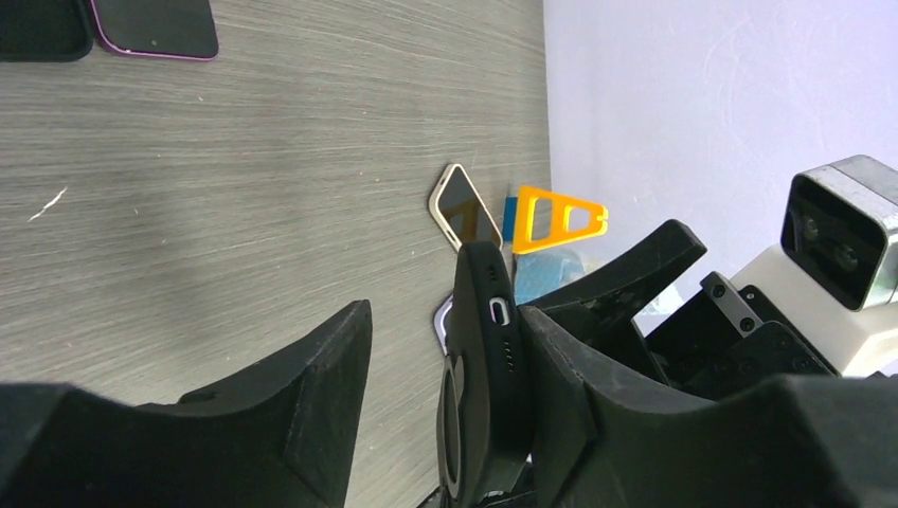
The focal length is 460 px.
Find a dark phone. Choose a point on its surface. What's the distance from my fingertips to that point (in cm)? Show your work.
Where the fingertips would meet: pixel (439, 311), depth ≈ 14.9 cm
Dark phone: pixel (163, 29), depth ≈ 28.4 cm
Forward = object depth - fingertip depth = 28.4 - 14.9 = 13.5 cm
Right of the fingertips ≈ -17.6 cm
Down from the fingertips ≈ -16.1 cm
Distance = sqrt(forward^2 + right^2 + down^2) = sqrt(13.5^2 + (-17.6)^2 + (-16.1)^2) = 27.4 cm
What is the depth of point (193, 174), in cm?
31.1
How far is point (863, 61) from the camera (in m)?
0.560
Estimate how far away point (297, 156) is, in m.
0.377
